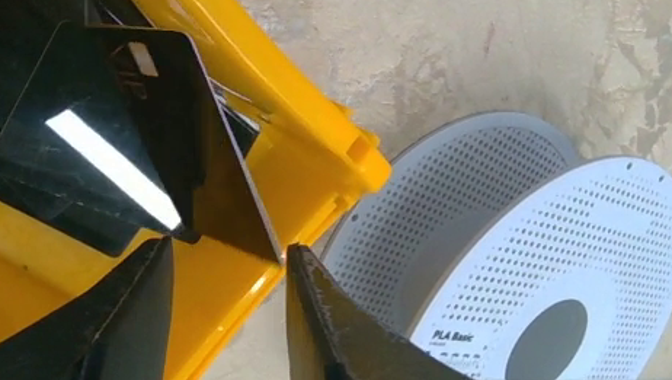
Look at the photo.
closest to lens, the spot at (143, 252) or the spot at (624, 351) = spot at (143, 252)
closest to lens, the spot at (124, 178) or the spot at (573, 293) = spot at (124, 178)
closest to lens, the spot at (157, 258) or the spot at (392, 102) = spot at (157, 258)
straight-line distance the spot at (143, 252) to the spot at (392, 102) (centimetres) = 18.0
the spot at (106, 114) depth (centimetres) = 19.3
Distance (the spot at (124, 178), the spot at (106, 114)) (centimetres) = 2.9
